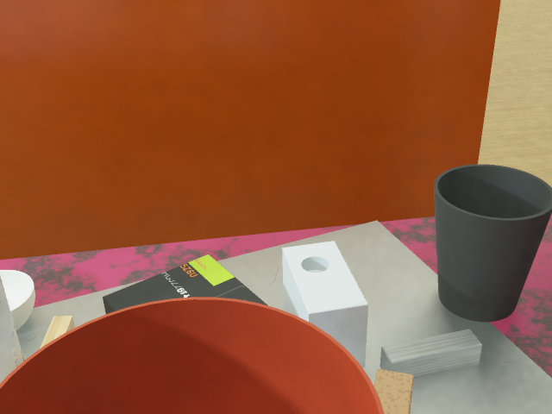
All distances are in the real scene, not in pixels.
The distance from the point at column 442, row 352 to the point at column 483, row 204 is 14.3 centimetres.
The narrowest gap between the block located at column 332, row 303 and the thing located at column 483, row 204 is 7.7 centimetres.
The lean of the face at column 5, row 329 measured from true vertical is 0 degrees.
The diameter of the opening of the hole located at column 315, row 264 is 2.1 centimetres.
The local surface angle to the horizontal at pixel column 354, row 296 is 0 degrees.
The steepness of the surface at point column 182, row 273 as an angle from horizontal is 0 degrees.
